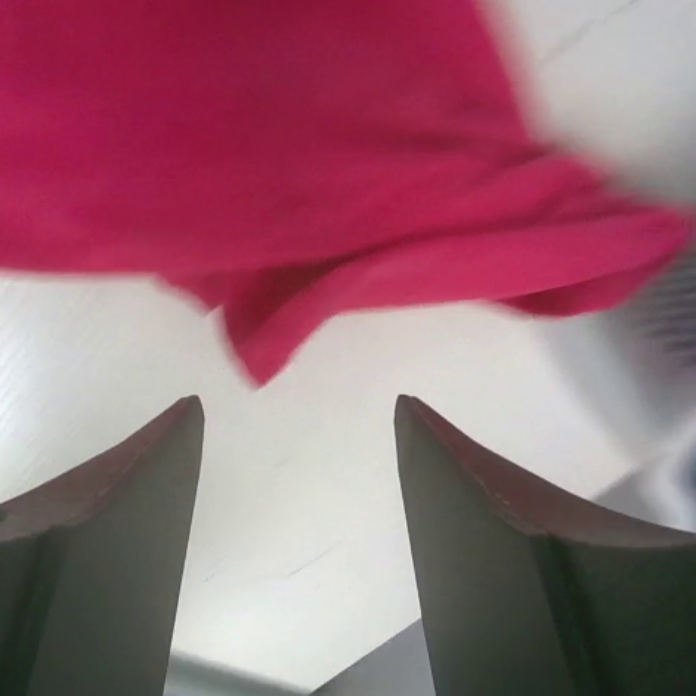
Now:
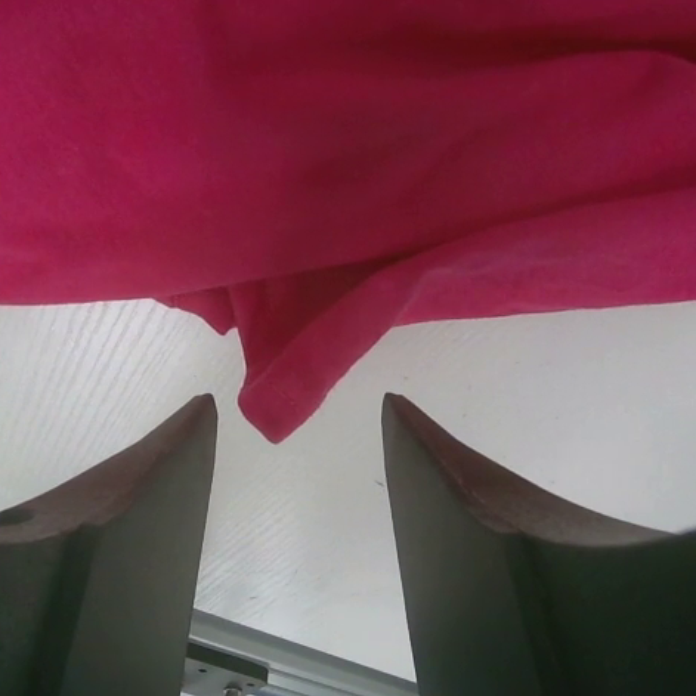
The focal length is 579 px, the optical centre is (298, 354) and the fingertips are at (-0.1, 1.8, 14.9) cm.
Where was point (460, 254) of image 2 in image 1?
[387, 259]
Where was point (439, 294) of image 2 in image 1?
[372, 287]
